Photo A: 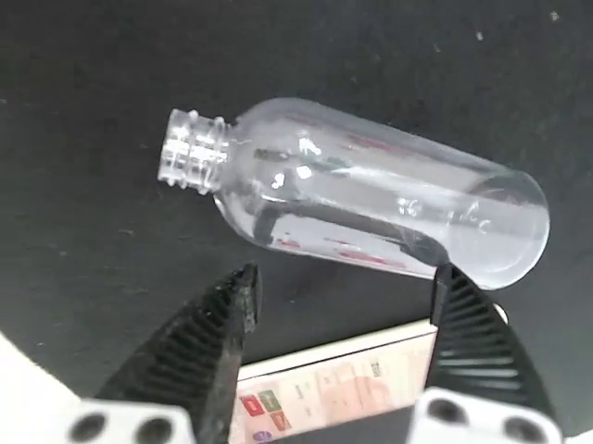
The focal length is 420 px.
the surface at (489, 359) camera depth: 89mm.
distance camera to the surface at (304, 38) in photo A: 118mm.
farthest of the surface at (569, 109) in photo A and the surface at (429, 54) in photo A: The surface at (569, 109) in photo A.
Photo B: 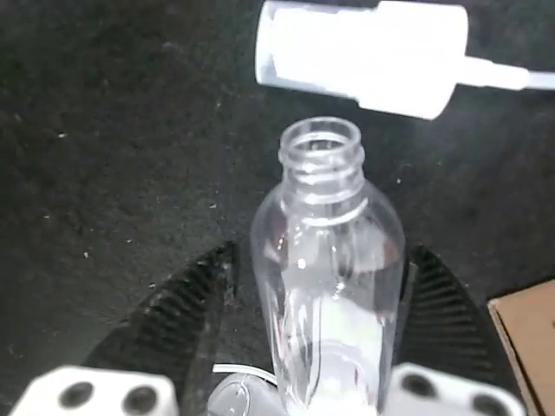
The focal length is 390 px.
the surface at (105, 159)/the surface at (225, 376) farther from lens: The surface at (225, 376).
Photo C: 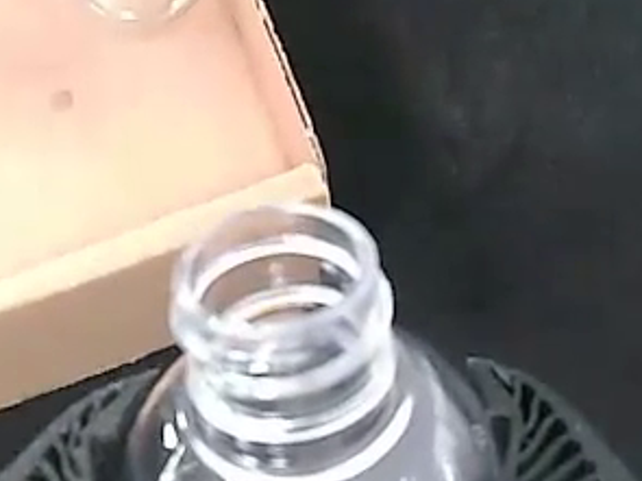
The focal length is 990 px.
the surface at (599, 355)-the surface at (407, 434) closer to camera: The surface at (407, 434).
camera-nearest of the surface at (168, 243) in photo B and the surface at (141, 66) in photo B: The surface at (141, 66) in photo B.
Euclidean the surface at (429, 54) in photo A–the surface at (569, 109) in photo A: 65mm.
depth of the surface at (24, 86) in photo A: 112mm.
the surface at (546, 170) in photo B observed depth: 108mm.
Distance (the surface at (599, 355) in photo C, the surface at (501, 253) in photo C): 34mm.
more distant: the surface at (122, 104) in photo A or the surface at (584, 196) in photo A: The surface at (584, 196) in photo A.
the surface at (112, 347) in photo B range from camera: 86mm.
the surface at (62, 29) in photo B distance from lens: 97mm.
